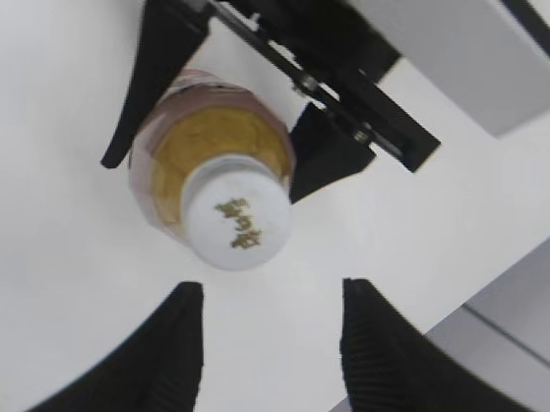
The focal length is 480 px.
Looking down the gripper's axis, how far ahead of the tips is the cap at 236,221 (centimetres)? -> 3.3cm
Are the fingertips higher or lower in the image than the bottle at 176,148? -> lower
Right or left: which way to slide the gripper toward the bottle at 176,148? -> left
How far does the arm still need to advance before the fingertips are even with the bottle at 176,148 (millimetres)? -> 79mm
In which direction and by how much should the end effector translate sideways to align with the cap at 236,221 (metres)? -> left: 0.011m
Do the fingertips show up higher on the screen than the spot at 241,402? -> yes
